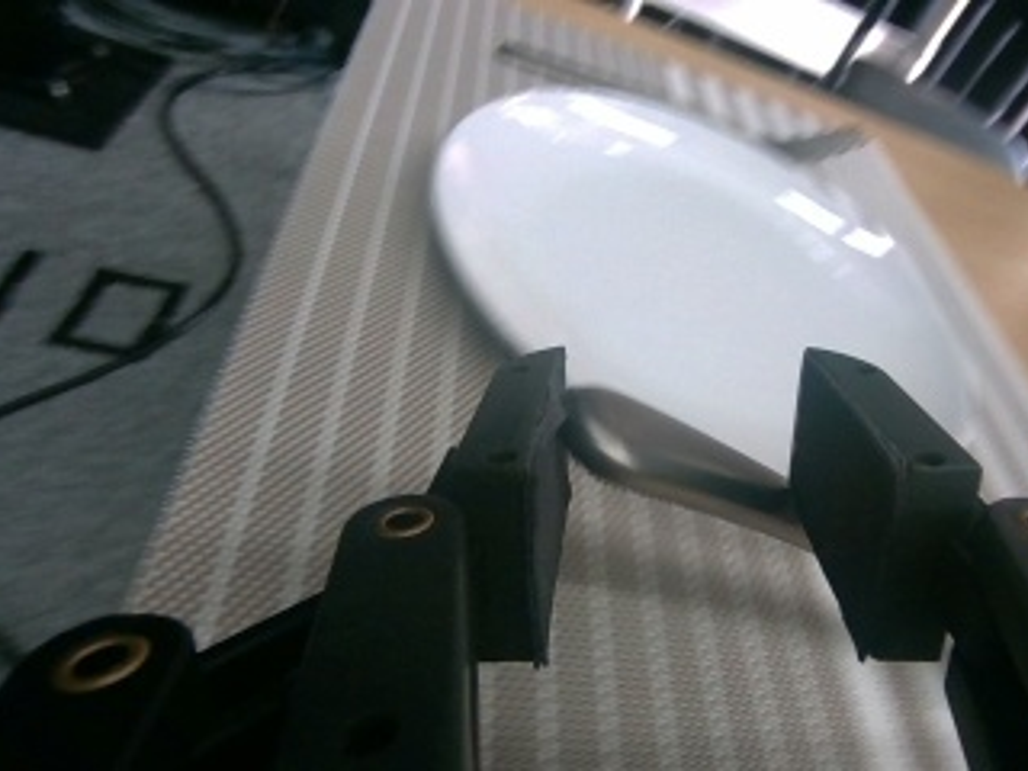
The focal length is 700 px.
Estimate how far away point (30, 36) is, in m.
0.993
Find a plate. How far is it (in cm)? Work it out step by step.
Location: (656, 248)
Endpoints: (435, 168), (968, 392)
Size in the image = sqrt((968 - 435)^2 + (392 - 168)^2) = 578 px
Actual size: about 19.8 cm
Distance from the camera = focal length * actual size / size in the image = 700 * 19.8 / 578 = 24.0 cm
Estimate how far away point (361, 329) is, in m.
0.184
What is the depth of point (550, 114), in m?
0.274
